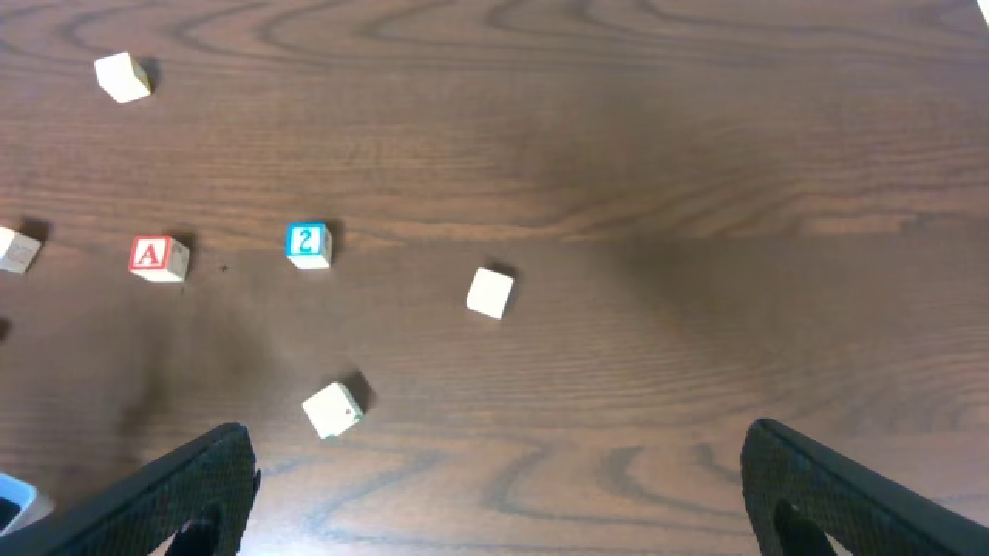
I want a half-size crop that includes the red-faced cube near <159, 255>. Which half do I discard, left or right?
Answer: right
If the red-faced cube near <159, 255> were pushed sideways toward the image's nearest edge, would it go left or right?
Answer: left
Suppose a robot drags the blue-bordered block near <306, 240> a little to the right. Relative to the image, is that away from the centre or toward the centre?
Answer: toward the centre
